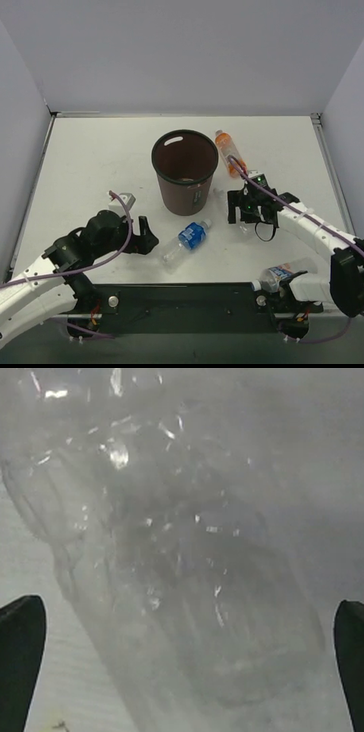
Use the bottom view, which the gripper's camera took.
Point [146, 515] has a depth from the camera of 7 inches.
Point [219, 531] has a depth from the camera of 7 inches.
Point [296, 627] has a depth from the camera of 8 inches.
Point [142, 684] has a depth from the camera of 8 inches.
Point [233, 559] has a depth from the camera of 7 inches.
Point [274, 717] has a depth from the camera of 8 inches.
